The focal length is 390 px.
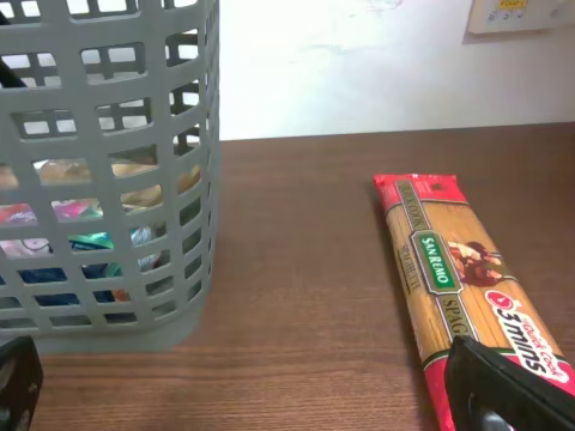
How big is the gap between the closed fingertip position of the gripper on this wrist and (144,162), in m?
0.13

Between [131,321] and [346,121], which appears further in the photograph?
[346,121]

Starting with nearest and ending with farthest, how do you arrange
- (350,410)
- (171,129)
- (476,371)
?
(476,371), (171,129), (350,410)

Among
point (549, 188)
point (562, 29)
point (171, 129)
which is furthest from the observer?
point (562, 29)

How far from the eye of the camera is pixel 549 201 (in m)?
0.46

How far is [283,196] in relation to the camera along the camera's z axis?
0.47 meters

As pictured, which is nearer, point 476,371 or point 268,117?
point 476,371

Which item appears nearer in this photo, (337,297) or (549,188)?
(337,297)

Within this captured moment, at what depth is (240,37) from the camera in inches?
20.98

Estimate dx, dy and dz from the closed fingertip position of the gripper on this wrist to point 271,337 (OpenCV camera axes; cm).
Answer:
(-0.3, 5.7, 20.0)

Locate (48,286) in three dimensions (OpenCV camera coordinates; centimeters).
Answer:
(-14.4, 4.3, 21.9)

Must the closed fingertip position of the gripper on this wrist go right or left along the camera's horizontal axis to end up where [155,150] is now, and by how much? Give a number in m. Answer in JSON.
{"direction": "left", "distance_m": 0.057}

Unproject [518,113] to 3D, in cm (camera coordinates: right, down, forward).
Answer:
(36.0, -16.1, 64.7)

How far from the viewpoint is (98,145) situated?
167 mm

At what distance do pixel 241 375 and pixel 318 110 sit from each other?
0.44m

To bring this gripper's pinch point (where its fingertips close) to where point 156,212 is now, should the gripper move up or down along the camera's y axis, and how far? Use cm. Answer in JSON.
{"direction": "up", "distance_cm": 3.6}

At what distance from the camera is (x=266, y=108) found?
0.60 meters

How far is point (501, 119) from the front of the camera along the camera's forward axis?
650 mm

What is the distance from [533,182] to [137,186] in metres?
0.48

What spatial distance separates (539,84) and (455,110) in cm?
12.3

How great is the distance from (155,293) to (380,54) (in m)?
0.48

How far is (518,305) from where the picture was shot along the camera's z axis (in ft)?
0.96

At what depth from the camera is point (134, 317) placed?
0.26 m

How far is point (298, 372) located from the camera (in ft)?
0.89

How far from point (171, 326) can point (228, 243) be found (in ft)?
0.42

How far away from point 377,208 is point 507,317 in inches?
7.45

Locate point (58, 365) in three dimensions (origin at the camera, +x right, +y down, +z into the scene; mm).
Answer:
(-166, 109, 265)
